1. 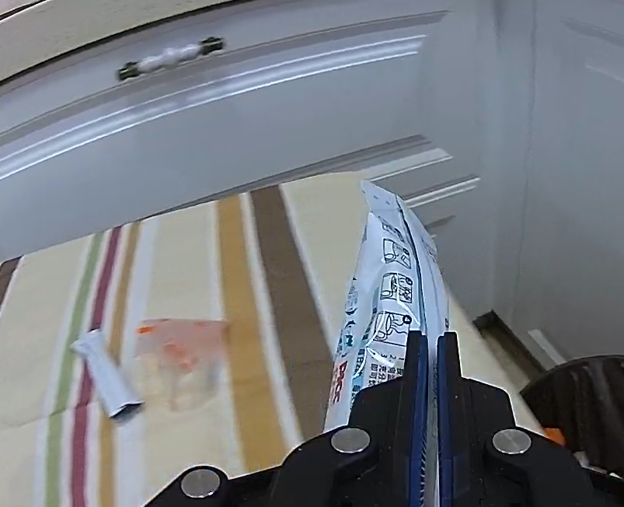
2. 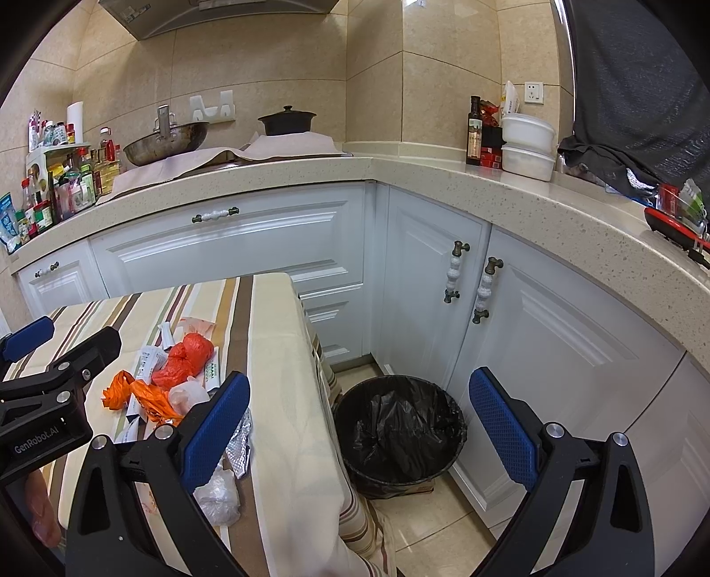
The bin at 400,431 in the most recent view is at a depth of 56 centimetres.
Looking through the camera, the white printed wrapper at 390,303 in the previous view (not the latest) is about 13 centimetres away.
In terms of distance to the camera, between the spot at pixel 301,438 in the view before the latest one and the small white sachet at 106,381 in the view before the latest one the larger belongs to the small white sachet at 106,381 in the view before the latest one.
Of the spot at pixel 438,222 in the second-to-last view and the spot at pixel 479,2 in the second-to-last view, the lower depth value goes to the spot at pixel 479,2 in the second-to-last view.
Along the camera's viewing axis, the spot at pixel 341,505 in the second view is 19 centimetres out.
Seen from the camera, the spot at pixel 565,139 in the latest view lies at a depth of 58 centimetres.
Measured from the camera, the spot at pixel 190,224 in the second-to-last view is 41 centimetres away.
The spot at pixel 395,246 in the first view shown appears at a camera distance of 15 centimetres.
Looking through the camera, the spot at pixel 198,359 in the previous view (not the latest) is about 28 centimetres away.
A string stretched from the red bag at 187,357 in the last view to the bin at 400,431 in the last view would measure 47 centimetres.
